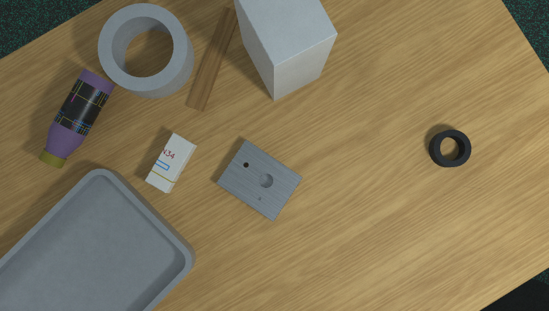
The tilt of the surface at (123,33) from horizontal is 90°.
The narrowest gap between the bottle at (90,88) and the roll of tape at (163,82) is 5 mm.
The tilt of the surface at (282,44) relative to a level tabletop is 0°.
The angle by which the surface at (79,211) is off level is 0°.
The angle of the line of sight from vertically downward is 4°.
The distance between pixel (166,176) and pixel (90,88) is 141 mm.
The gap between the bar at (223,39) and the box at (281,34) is 18 mm.
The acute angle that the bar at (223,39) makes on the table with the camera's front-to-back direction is 19°.
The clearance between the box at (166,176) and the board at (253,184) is 48 mm.
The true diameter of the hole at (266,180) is 18 mm.
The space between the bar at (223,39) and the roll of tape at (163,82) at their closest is 10 mm.
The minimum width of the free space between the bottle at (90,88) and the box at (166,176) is 95 mm.
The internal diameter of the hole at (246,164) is 7 mm.
